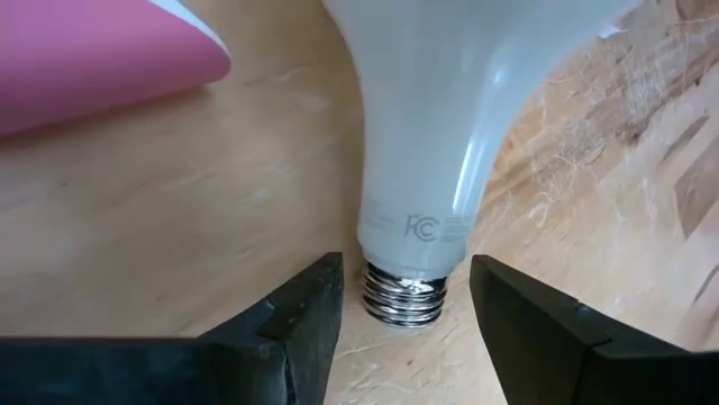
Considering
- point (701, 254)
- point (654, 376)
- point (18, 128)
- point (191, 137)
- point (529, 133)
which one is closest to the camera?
point (654, 376)

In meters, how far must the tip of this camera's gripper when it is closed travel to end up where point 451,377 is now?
0.057

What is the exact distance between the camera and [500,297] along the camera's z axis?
0.083 metres

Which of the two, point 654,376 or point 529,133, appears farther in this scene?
point 529,133

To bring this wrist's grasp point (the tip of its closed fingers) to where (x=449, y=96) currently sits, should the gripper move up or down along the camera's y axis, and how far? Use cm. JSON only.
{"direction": "up", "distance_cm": 4.6}

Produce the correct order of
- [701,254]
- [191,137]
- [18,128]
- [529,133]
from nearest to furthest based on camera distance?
1. [18,128]
2. [191,137]
3. [529,133]
4. [701,254]

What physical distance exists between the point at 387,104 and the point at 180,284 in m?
0.068

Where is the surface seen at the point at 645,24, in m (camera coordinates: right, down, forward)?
(0.168, -0.108, 0.214)

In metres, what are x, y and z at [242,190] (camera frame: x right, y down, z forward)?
(-0.032, -0.004, 0.097)

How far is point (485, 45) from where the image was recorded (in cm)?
8.4

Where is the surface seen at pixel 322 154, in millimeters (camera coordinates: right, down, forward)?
(-12, -15, 109)

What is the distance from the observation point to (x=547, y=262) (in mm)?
166

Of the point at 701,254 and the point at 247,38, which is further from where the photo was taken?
the point at 701,254

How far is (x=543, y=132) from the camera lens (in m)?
0.164

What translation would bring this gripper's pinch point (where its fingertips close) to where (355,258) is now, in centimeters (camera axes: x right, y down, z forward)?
(-1.2, -0.3, 0.6)

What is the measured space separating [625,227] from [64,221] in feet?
0.813

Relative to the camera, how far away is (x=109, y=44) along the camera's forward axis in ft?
0.202

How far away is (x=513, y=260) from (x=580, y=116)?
0.276 ft

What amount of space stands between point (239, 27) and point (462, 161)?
0.069m

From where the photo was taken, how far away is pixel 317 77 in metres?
0.108

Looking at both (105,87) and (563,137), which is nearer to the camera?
(105,87)

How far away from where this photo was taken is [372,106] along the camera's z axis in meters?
0.094

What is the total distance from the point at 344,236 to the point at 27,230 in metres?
0.075

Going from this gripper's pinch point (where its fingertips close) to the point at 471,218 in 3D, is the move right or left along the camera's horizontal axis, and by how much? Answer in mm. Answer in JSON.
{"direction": "right", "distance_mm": 20}

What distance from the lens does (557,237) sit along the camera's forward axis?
170 mm

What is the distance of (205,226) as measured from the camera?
0.092 m

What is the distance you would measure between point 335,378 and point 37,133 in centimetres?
9.8
